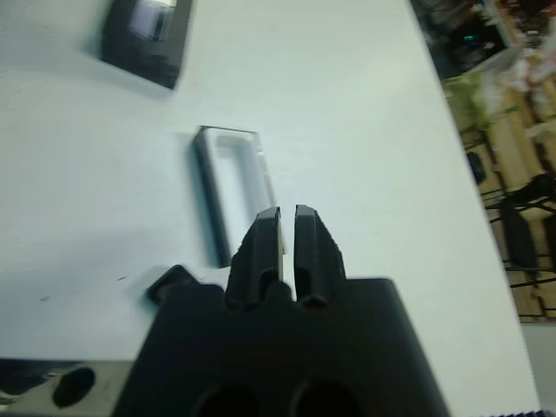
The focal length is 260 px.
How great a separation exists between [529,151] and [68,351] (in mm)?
2577

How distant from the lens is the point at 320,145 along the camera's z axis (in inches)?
11.43

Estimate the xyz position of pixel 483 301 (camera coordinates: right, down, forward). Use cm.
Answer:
(34.8, 15.7, 41.7)

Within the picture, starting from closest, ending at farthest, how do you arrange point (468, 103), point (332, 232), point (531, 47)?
point (332, 232)
point (468, 103)
point (531, 47)

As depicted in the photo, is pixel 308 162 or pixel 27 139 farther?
pixel 308 162

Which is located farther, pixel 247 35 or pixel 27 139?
pixel 247 35

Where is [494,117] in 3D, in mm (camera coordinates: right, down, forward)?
(1598, -674, 1884)

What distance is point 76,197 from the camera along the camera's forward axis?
0.504 ft

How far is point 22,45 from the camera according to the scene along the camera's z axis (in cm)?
15.8

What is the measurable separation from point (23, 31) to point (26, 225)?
0.123m

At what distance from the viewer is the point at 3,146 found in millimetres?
140

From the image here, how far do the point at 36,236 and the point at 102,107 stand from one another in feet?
0.293

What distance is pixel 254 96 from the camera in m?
0.255

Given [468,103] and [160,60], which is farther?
[468,103]

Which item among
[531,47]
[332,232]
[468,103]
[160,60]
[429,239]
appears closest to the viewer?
[160,60]

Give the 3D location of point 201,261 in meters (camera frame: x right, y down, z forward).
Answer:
(-0.053, 0.038, 0.182)

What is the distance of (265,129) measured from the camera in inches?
9.88

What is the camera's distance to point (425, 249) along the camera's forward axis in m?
0.353

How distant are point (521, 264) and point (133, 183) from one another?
2.036 meters

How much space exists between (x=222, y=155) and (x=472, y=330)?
0.433m

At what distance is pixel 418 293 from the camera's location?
1.034ft

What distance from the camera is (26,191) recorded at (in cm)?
14.1

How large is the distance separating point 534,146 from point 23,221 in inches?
109.55
